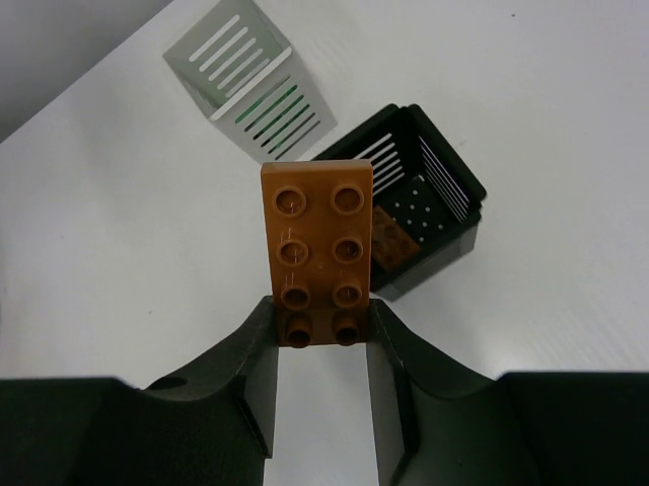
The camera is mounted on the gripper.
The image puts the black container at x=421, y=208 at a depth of 31.4 cm.
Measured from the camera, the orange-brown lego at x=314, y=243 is 12.0 cm away.
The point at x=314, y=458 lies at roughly 30.1 cm from the camera.
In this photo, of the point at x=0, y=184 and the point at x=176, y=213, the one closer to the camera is the point at x=176, y=213.
